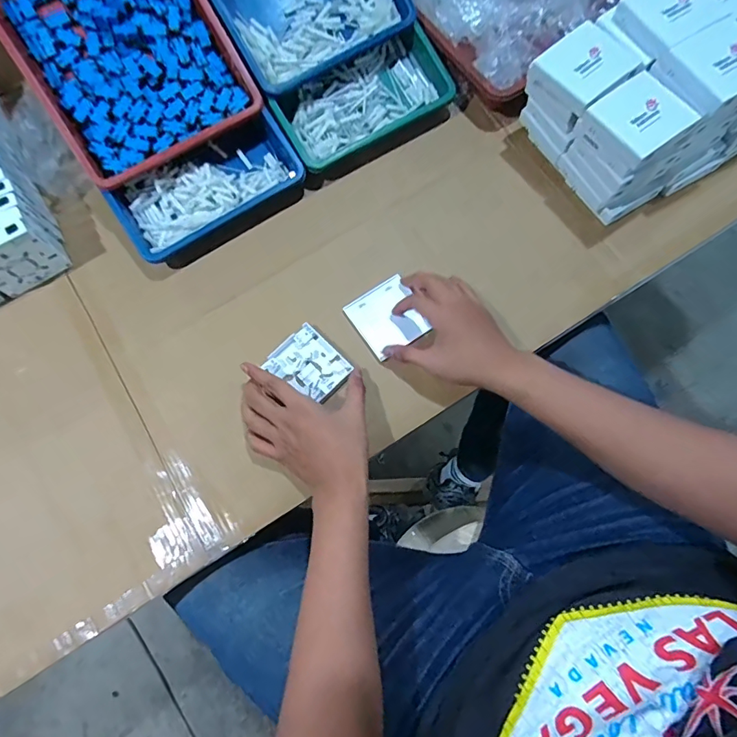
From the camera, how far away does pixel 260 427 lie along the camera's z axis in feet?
1.649

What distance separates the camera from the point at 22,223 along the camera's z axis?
0.529 m

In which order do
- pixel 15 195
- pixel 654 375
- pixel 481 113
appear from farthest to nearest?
pixel 654 375, pixel 481 113, pixel 15 195

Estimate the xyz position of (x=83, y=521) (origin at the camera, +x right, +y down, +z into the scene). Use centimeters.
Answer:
(-33.4, 18.0, 53.6)

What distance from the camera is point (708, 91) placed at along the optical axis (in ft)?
1.540

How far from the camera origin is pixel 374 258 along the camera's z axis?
2.085 ft

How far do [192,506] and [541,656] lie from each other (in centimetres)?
39.2

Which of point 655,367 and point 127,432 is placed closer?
point 127,432

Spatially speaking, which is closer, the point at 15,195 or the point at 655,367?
the point at 15,195

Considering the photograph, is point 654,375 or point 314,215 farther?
point 654,375

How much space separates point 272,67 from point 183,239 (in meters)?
0.251

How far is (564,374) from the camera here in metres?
0.468

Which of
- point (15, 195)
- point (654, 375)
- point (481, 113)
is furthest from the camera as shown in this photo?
point (654, 375)

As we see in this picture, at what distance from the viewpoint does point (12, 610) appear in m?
0.510

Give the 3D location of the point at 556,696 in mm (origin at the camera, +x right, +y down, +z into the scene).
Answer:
(120, 210, 292)

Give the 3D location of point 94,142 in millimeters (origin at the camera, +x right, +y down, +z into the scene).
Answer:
(-338, -279, 563)

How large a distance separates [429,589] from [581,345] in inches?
13.45

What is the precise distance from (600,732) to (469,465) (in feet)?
2.338

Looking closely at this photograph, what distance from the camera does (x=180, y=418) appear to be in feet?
1.853

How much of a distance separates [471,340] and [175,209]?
415mm

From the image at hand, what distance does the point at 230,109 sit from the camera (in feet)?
1.917

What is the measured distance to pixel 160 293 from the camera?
0.590 m

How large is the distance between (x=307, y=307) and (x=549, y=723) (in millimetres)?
489
